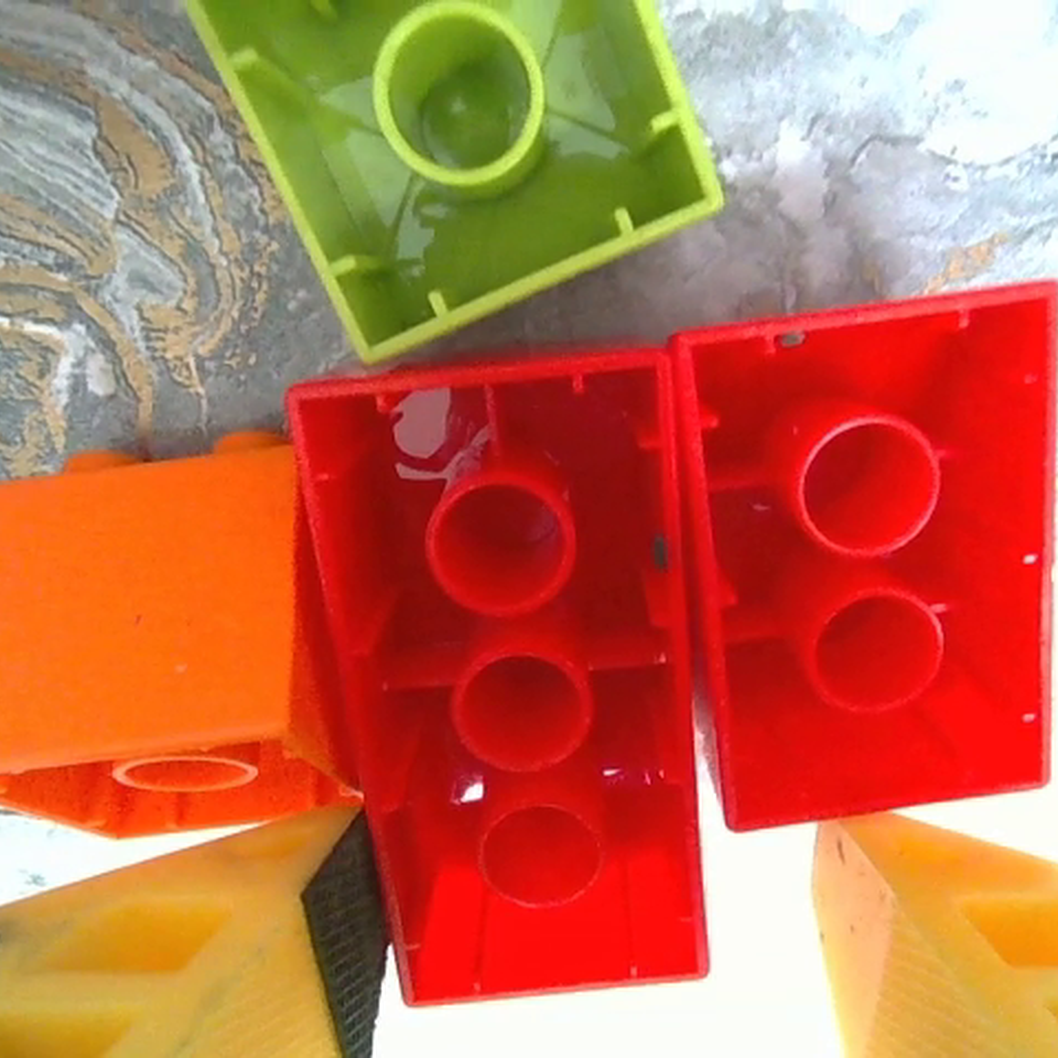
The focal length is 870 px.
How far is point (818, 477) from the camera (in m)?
0.086
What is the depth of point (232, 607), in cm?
7.6
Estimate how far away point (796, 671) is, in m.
0.091
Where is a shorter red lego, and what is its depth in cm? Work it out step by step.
Pixel: (873, 583)
Endpoints: (693, 573), (1051, 542)
Span in pixels = √((1051 - 693)² + (573 - 542)²) = 359 px
Real span ≈ 3.1 cm
Distance from the camera = focal length × real span / span in pixels = 870 × 3.1 / 359 = 7.5 cm
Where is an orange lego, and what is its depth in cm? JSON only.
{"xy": [115, 640], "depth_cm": 7.5}
